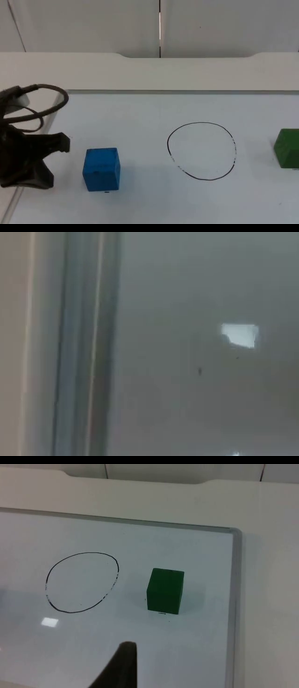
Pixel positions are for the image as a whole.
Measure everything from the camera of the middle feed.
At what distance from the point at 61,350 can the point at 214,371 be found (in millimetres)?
35

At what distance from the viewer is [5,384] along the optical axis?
13.6cm

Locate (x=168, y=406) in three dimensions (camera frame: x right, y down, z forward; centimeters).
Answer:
(0.4, 1.4, 14.4)

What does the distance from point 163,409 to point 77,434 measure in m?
0.019

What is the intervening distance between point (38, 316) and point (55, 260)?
1.2 cm

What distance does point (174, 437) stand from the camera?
5.72 inches

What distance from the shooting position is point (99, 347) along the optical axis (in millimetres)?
139

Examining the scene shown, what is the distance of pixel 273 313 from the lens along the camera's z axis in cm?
14.8

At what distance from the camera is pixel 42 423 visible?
0.138 meters

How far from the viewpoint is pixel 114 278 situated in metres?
0.138

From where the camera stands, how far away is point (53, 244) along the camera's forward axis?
135 millimetres

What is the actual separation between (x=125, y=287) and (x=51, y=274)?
0.051ft

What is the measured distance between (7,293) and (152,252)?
1.24 inches

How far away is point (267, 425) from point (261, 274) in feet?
0.118

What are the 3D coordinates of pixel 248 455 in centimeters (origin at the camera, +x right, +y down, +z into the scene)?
(2.3, 2.6, 15.0)

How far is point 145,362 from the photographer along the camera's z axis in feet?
0.465

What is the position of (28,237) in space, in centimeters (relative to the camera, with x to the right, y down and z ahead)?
(-2.5, -2.2, 13.4)

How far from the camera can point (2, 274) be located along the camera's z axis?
0.437 feet
